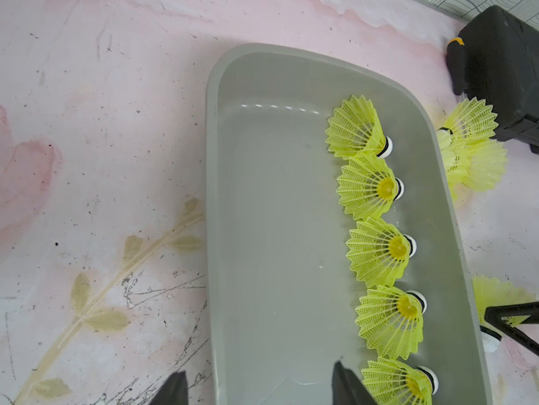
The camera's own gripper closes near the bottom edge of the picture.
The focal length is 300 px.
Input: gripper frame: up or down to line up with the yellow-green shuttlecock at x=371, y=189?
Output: Down.
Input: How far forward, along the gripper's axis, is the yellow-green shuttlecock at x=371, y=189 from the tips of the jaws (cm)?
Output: About 23.6cm.
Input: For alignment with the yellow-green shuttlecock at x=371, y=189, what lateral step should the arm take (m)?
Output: 0.118m to the right.
